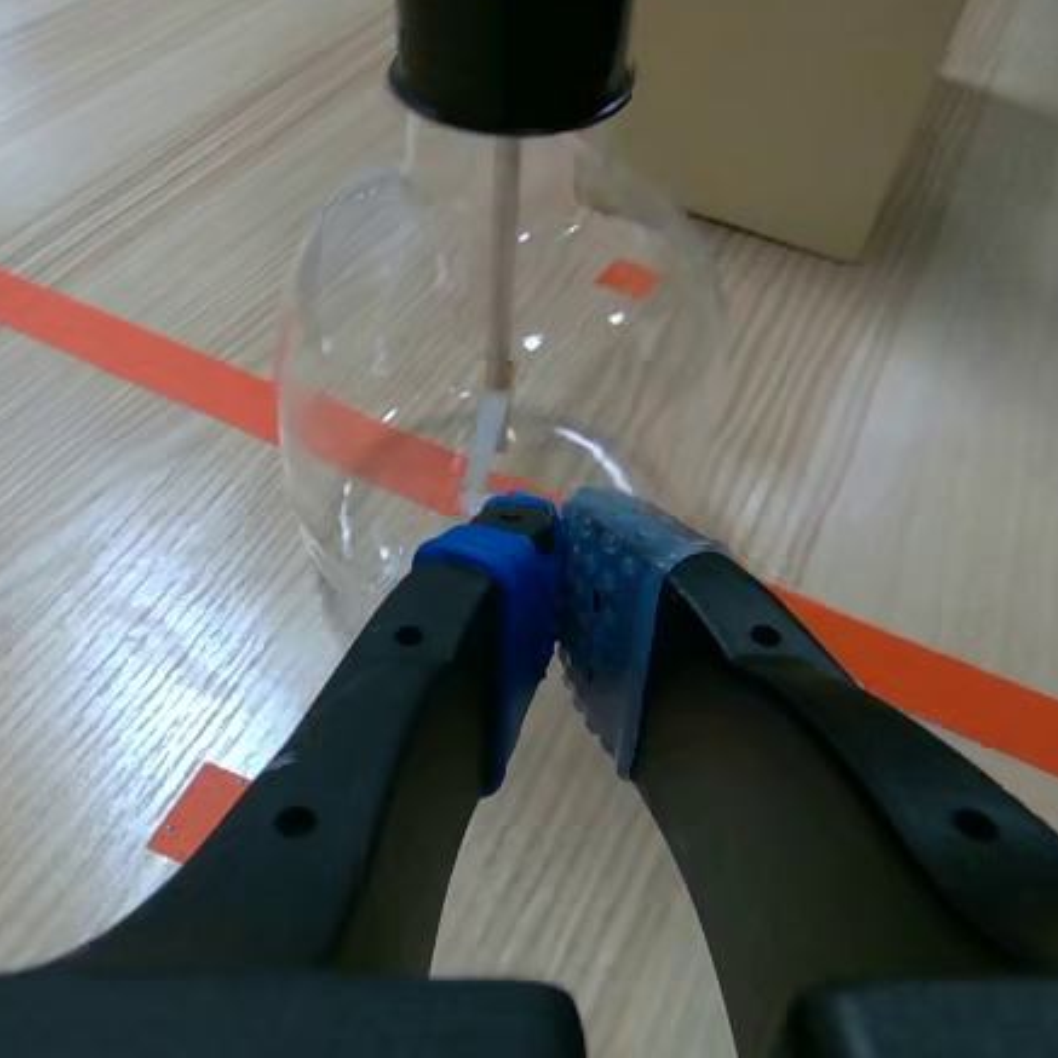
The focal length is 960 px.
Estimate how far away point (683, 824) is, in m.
0.108
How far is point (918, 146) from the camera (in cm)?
38.1
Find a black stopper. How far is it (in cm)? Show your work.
Position in the image: (512, 6)
Edges: (397, 11), (627, 18)
Span in the image = sqrt((627 - 397)^2 + (18 - 11)^2) = 230 px
Real span ≈ 3.4 cm
Depth = focal length * real span / span in the image = 960 * 3.4 / 230 = 14.2 cm
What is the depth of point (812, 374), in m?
0.285
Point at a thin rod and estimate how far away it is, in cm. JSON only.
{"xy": [497, 257], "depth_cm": 15.6}
